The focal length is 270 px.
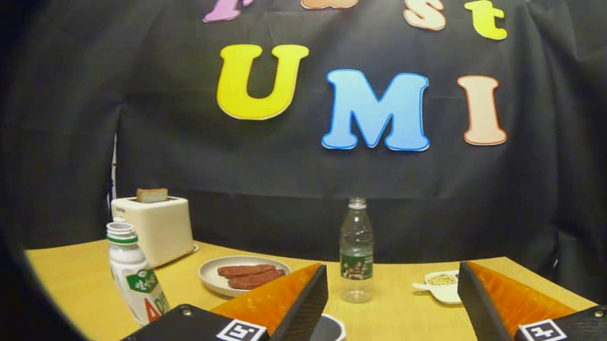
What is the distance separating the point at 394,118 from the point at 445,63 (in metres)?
0.324

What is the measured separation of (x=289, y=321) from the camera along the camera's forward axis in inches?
3.65

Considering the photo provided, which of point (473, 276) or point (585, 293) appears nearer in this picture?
point (473, 276)

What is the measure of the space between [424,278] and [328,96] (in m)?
0.675

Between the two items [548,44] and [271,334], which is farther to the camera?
[548,44]

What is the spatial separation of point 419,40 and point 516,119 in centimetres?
50.7

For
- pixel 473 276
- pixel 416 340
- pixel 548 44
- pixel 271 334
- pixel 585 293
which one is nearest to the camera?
pixel 271 334

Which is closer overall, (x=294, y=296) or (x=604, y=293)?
(x=294, y=296)

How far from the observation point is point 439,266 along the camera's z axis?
557mm

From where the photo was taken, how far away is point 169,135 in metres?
0.904

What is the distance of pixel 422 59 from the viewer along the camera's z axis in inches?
32.36

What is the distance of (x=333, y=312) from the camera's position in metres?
0.383

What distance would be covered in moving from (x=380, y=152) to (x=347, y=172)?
126mm

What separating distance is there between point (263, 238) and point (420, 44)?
95.0 centimetres

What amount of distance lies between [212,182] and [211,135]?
17.5 centimetres

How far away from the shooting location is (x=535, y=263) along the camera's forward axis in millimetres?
671

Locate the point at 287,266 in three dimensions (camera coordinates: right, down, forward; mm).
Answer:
(-49, 235, 561)

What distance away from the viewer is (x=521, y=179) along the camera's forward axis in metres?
0.720

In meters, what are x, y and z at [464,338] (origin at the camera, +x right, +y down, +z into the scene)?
(0.184, 0.268, 0.247)

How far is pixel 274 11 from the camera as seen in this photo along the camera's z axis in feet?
2.982

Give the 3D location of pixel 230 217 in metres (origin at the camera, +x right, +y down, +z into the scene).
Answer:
(-0.249, 0.172, 0.859)

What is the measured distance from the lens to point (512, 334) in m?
0.055

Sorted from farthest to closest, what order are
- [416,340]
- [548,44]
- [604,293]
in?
[548,44]
[604,293]
[416,340]
